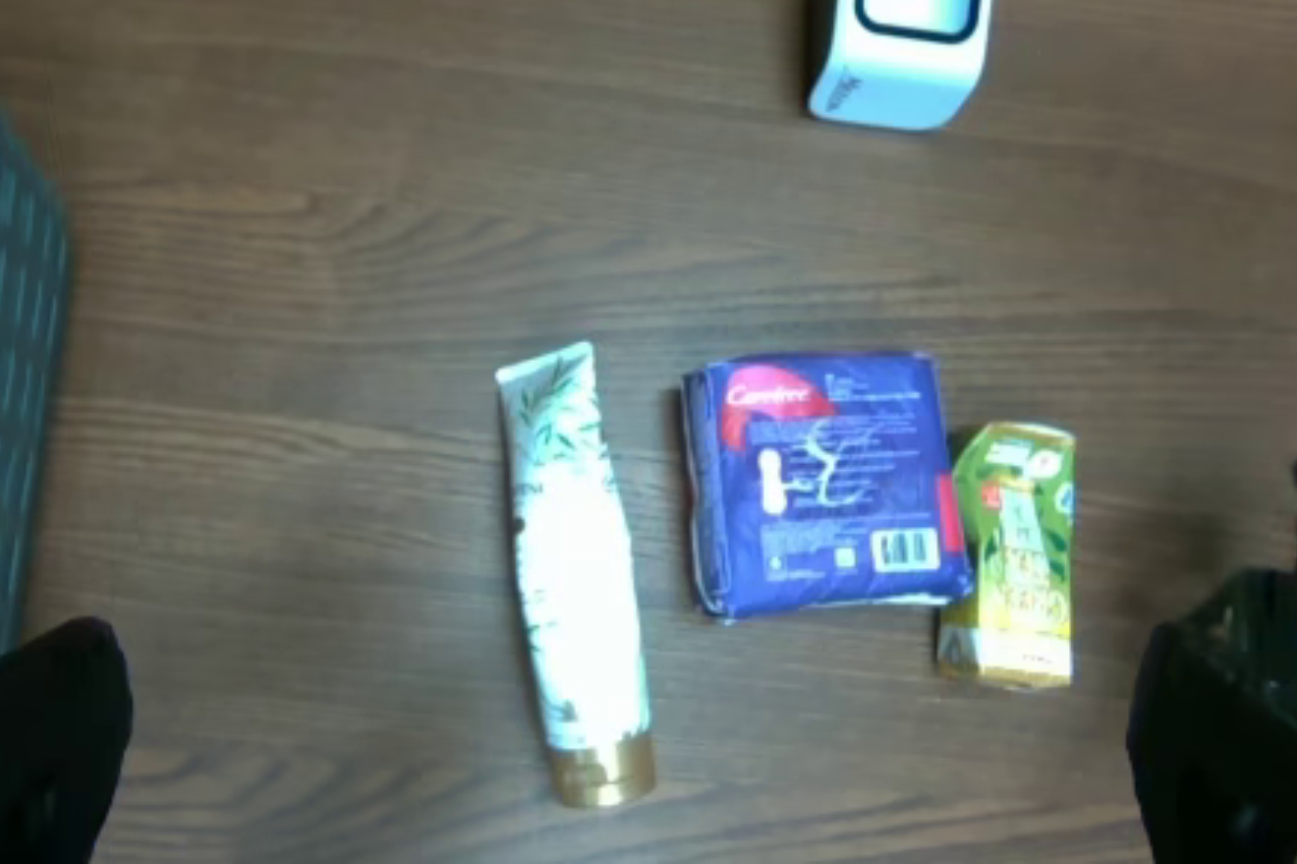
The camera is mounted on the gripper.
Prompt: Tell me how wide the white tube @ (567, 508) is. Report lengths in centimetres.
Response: ~5.3 cm

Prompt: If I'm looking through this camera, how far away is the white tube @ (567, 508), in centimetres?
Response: ~44.9 cm

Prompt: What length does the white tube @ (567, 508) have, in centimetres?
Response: ~20.8 cm

